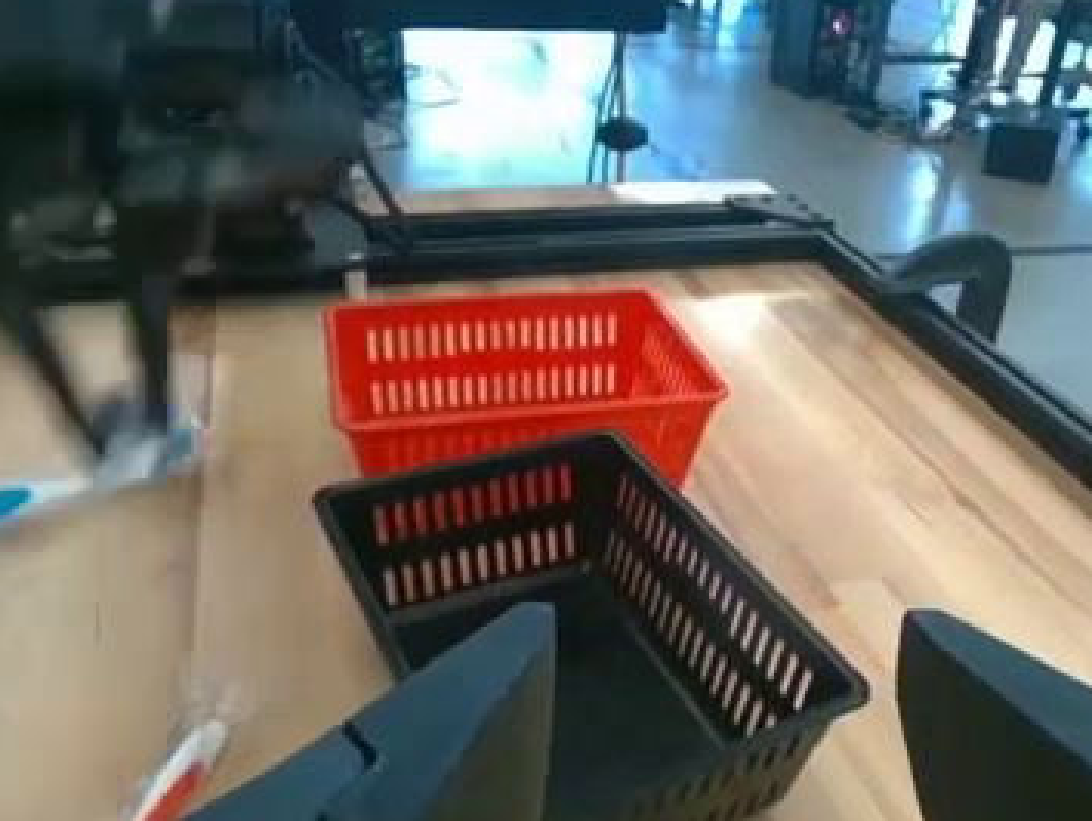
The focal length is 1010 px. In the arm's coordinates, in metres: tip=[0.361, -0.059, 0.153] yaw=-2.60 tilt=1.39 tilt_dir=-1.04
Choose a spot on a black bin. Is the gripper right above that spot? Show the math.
Black bin: pixel (704, 683)
Going straight down, the gripper lands: below the image
Offset right in the image ≈ 0.016 m
Offset up in the image ≈ 0.162 m
Image right, in the arm's axes = (cos(yaw), sin(yaw)) = (cos(-2.60), sin(-2.60)) = (-0.857, -0.516)
Image up, in the arm's axes = (-sin(yaw), cos(yaw)) = (0.516, -0.857)
Move = offset right × image right + offset up × image up = 0.016 × (-0.857, -0.516) + 0.162 × (0.516, -0.857) = (0.070, -0.147) m
Goal = tip + move = (0.361, -0.059) + (0.070, -0.147) = (0.431, -0.206) m
Length of the move = √(0.070² + (-0.147)²) = 0.163 m
Lined up (within 0.02 m)? 0.163 ≥ 0.02, so no
